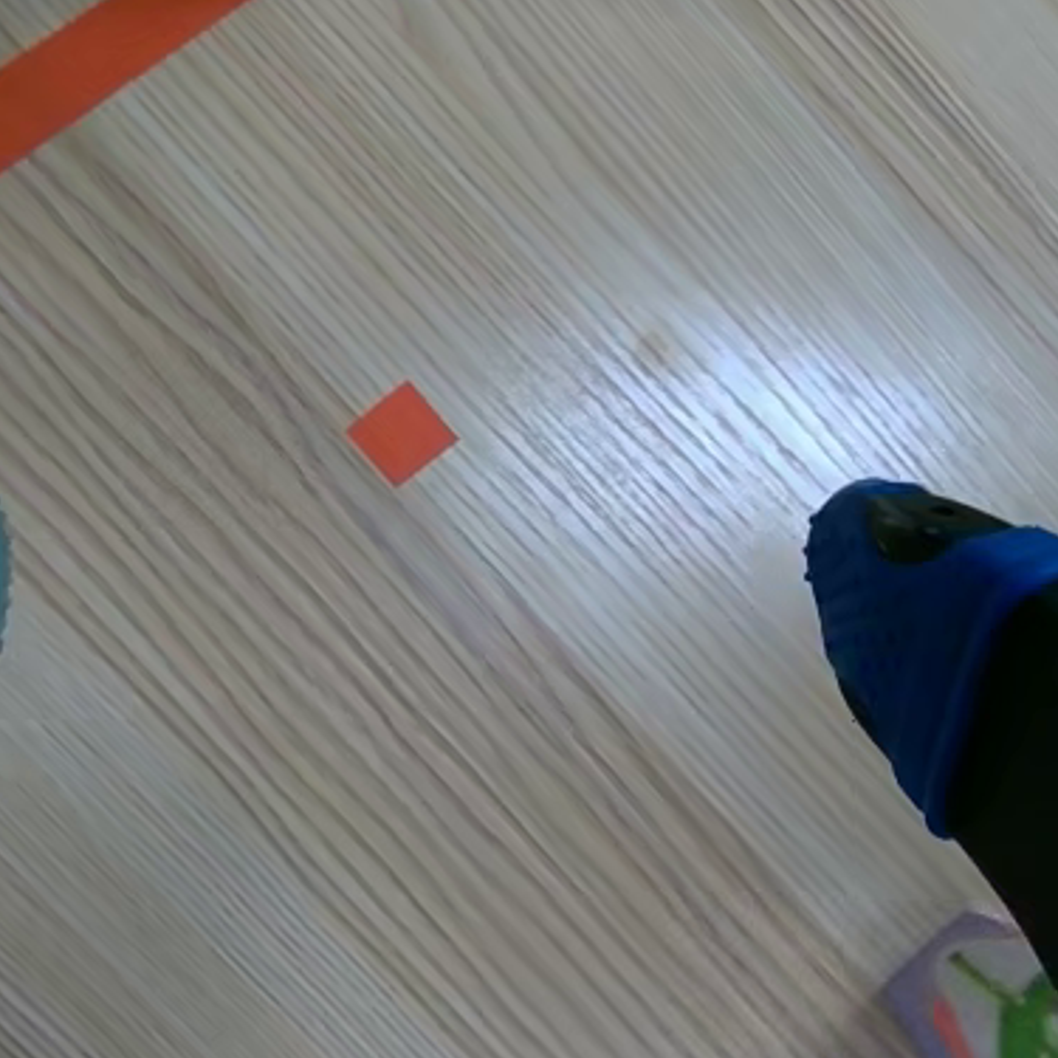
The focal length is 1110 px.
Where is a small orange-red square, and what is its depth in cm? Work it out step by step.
Location: (402, 435)
Edge pixels: (376, 404), (426, 465)
Size in the image = √((426 - 376)² + (465 - 404)²) = 79 px
True size ≈ 1.9 cm
Depth = focal length · true size / size in the image = 1110 · 1.9 / 79 = 26.7 cm
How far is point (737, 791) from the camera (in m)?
0.277
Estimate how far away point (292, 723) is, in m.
0.253
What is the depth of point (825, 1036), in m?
0.274
